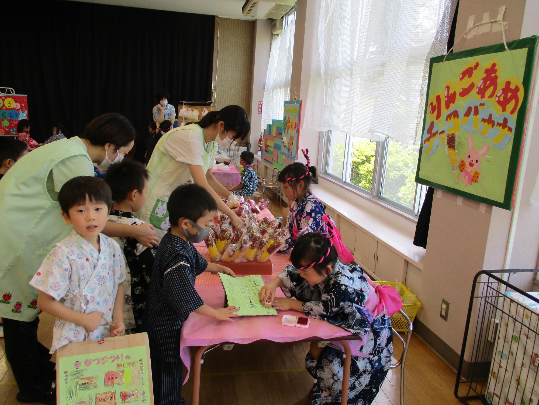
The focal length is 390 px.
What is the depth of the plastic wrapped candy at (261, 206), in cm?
304.7
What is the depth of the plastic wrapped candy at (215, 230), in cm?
216.2
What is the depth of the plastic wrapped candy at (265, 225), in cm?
221.9
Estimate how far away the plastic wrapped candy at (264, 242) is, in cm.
210.9
